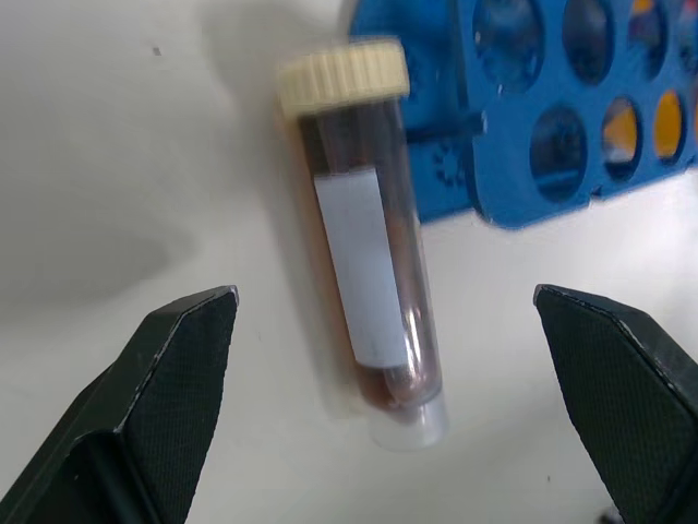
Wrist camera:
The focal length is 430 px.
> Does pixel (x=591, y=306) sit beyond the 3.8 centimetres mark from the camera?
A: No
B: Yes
B: Yes
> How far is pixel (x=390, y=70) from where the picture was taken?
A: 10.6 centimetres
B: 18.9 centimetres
A: 10.6 centimetres
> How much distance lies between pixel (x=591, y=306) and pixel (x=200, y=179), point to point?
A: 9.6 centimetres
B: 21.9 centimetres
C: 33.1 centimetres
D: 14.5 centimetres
A: 9.6 centimetres
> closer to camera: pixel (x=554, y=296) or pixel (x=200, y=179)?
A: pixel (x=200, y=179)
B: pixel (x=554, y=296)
B: pixel (x=554, y=296)
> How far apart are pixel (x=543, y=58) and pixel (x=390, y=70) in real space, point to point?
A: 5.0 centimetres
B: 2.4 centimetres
A: 5.0 centimetres
